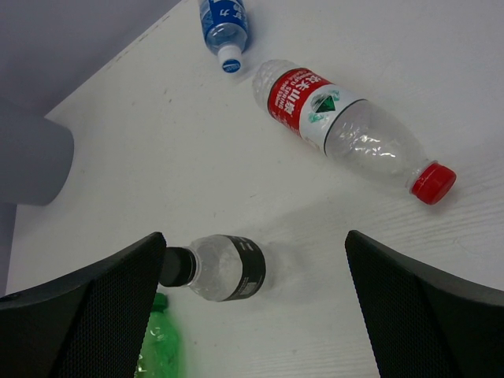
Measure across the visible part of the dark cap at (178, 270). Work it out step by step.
Physical size ≈ 3.0 cm
Opposite edges: (175, 286), (183, 248)
Apparent size = sqrt((183 - 175)^2 + (286 - 248)^2) = 39 px
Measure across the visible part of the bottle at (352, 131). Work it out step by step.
Physical size ≈ 5.7 cm
Opposite edges: (337, 160), (369, 103)
Apparent size = sqrt((369 - 337)^2 + (160 - 103)^2) = 65 px
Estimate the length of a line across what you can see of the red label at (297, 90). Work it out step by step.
Physical size ≈ 5.9 cm
Opposite edges: (279, 121), (310, 71)
Apparent size = sqrt((310 - 279)^2 + (121 - 71)^2) = 59 px
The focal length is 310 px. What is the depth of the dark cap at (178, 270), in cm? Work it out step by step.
Distance = focal length * physical size / apparent size = 310 * 3.0 / 39 = 23.8 cm
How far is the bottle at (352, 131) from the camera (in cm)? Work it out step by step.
Distance = focal length * physical size / apparent size = 310 * 5.7 / 65 = 27.2 cm
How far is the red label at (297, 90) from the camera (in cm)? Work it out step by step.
Distance = focal length * physical size / apparent size = 310 * 5.9 / 59 = 31.0 cm
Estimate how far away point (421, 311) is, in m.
0.081
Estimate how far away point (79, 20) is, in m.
0.622
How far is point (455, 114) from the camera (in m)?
0.280
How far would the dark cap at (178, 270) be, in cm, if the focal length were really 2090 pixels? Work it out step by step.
Distance = focal length * physical size / apparent size = 2090 * 3.0 / 39 = 160.8 cm
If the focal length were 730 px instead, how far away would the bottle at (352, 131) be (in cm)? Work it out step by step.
Distance = focal length * physical size / apparent size = 730 * 5.7 / 65 = 64.0 cm
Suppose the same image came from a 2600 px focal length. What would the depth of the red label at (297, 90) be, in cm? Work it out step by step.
Distance = focal length * physical size / apparent size = 2600 * 5.9 / 59 = 260.0 cm
